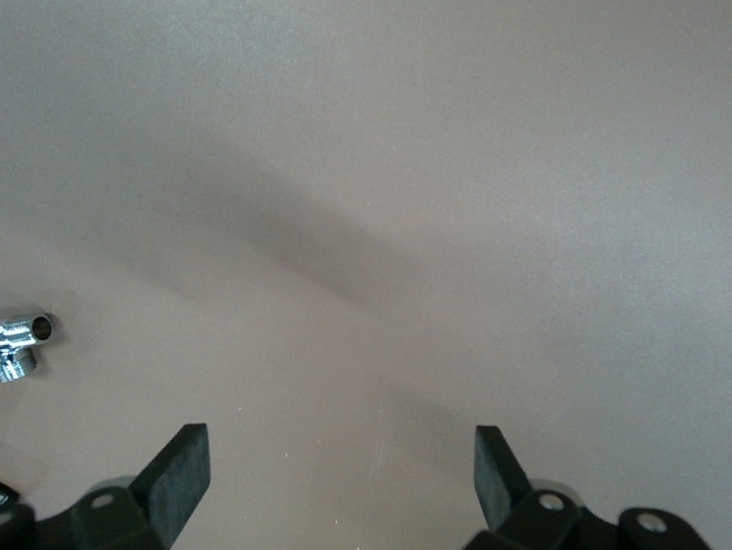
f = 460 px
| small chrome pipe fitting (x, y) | (19, 345) |
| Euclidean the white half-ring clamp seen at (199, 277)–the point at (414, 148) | Not found. |
